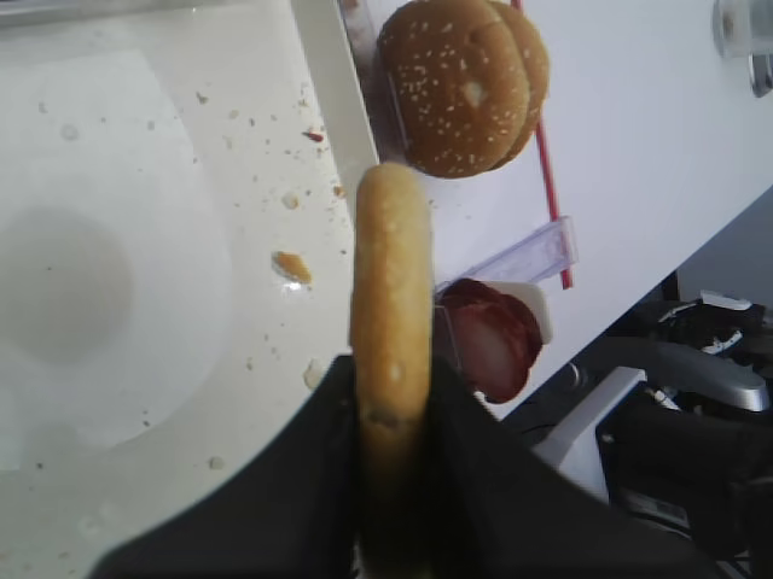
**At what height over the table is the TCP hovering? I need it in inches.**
6.3 inches

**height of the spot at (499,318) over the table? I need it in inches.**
2.6 inches

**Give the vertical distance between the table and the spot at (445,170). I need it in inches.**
1.8 inches

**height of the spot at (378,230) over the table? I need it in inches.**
6.8 inches

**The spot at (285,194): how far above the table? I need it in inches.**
0.0 inches

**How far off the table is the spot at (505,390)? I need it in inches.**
2.6 inches

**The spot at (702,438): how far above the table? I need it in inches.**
3.6 inches

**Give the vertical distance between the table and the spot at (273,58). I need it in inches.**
0.0 inches

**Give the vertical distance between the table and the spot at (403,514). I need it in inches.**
7.0 inches

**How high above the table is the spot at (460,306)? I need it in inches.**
1.5 inches

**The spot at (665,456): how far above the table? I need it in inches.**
2.9 inches

